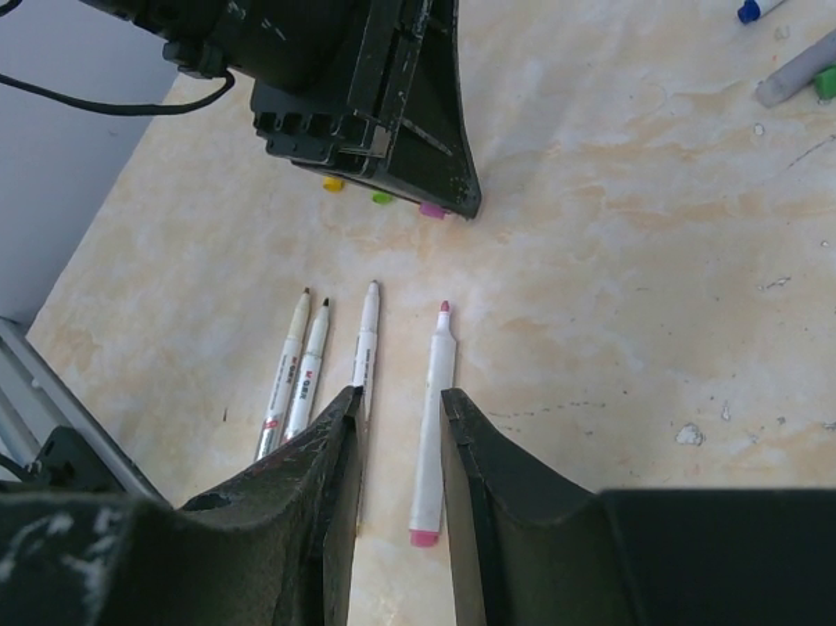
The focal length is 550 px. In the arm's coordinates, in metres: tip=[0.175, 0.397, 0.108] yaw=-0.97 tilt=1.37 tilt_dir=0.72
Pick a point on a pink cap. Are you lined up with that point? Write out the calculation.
Pink cap: at (422, 539)
Going straight down, the gripper lands at: (520, 475)
Error right in the picture ≈ -0.042 m
Error up in the picture ≈ -0.023 m
Picture right, in the arm's axes = (cos(yaw), sin(yaw)) = (cos(-0.97), sin(-0.97)) = (0.565, -0.825)
Picture up, in the arm's axes = (-sin(yaw), cos(yaw)) = (0.825, 0.565)
Move = error right × picture right + error up × picture up = -0.042 × (0.565, -0.825) + (-0.023) × (0.825, 0.565) = (-0.043, 0.022) m
Goal = tip + move = (0.175, 0.397) + (-0.043, 0.022) = (0.132, 0.419) m
Distance to move = √((-0.043)² + 0.022²) = 0.048 m
Lined up (within 0.02 m)? 0.048 ≥ 0.02, so no
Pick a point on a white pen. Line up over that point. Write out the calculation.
White pen: at (271, 432)
Going straight down, the gripper lands at: (520, 475)
Error right in the picture ≈ -0.131 m
Error up in the picture ≈ 0.034 m
Picture right, in the arm's axes = (cos(yaw), sin(yaw)) = (cos(-0.97), sin(-0.97)) = (0.565, -0.825)
Picture up, in the arm's axes = (-sin(yaw), cos(yaw)) = (0.825, 0.565)
Move = error right × picture right + error up × picture up = -0.131 × (0.565, -0.825) + 0.034 × (0.825, 0.565) = (-0.046, 0.127) m
Goal = tip + move = (0.175, 0.397) + (-0.046, 0.127) = (0.129, 0.524) m
Distance to move = √((-0.046)² + 0.127²) = 0.135 m
Lined up before moving (within 0.02 m)? 0.135 ≥ 0.02, so no
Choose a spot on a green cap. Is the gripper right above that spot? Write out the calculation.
Green cap: at (831, 79)
Going straight down, the gripper lands at: (520, 475)
Error right in the picture ≈ 0.142 m
Error up in the picture ≈ 0.131 m
Picture right, in the arm's axes = (cos(yaw), sin(yaw)) = (cos(-0.97), sin(-0.97)) = (0.565, -0.825)
Picture up, in the arm's axes = (-sin(yaw), cos(yaw)) = (0.825, 0.565)
Move = error right × picture right + error up × picture up = 0.142 × (0.565, -0.825) + 0.131 × (0.825, 0.565) = (0.188, -0.043) m
Goal = tip + move = (0.175, 0.397) + (0.188, -0.043) = (0.363, 0.354) m
Distance to move = √(0.188² + (-0.043)²) = 0.193 m
Lined up (within 0.02 m)? 0.193 ≥ 0.02, so no
